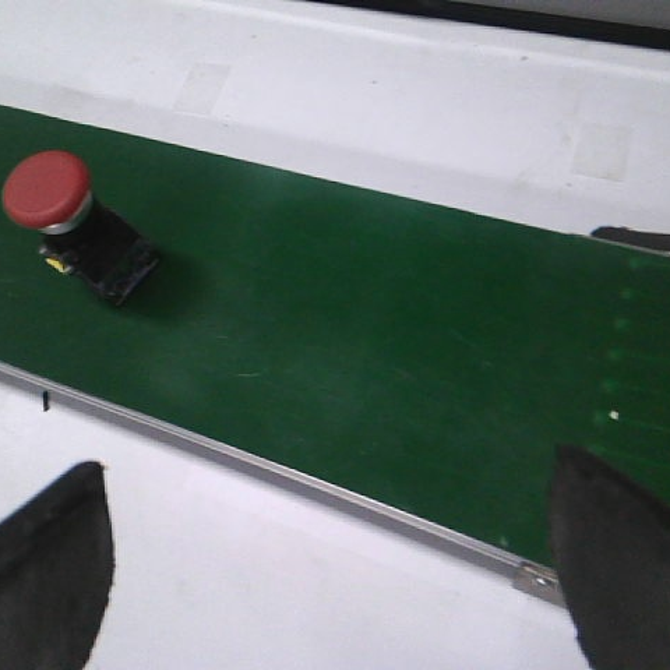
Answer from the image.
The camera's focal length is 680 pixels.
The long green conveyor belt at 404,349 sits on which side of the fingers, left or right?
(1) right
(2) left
(1) right
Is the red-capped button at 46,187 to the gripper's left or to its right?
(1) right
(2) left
(2) left
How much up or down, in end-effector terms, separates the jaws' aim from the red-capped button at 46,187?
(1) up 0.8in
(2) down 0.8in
(1) up 0.8in
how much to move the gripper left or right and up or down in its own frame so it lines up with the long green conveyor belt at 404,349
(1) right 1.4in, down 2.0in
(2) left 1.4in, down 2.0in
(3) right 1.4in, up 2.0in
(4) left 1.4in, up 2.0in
(1) right 1.4in, down 2.0in
